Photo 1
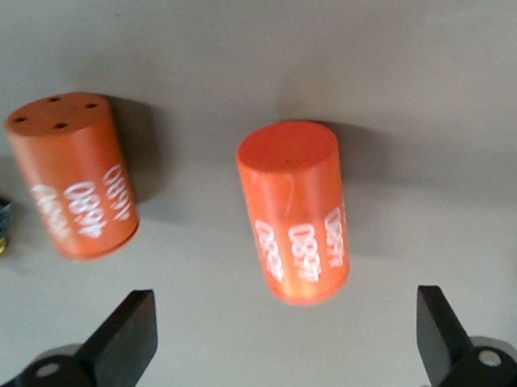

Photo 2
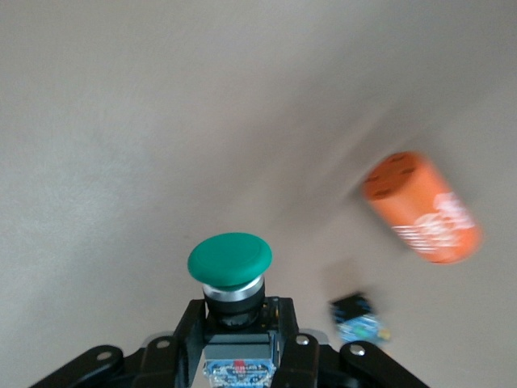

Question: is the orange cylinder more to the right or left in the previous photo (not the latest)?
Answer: left

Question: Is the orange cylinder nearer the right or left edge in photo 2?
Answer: right

